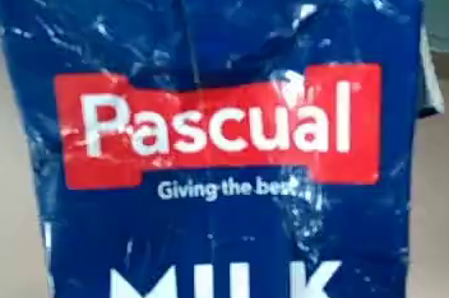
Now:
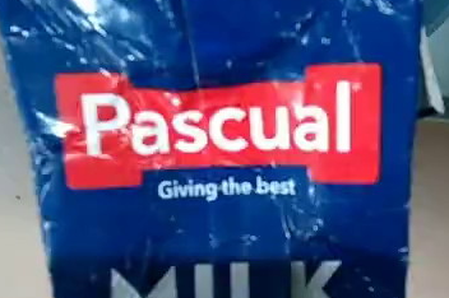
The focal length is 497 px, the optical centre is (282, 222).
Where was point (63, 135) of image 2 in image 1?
moved
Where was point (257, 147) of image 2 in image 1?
moved
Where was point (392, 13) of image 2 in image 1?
moved
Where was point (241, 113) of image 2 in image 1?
moved
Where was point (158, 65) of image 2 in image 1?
moved
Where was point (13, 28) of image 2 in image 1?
moved
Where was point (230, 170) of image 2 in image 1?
moved
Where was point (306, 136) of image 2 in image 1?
moved
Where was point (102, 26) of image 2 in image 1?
moved
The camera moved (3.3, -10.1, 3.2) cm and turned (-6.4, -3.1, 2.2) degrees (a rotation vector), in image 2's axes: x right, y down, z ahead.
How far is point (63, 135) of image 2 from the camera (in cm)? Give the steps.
Match in image 1: it moved, so can't triangulate
Estimated depth ≈ 6.9 cm
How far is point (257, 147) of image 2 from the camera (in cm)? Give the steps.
Match in image 1: it moved, so can't triangulate
Estimated depth ≈ 7.0 cm
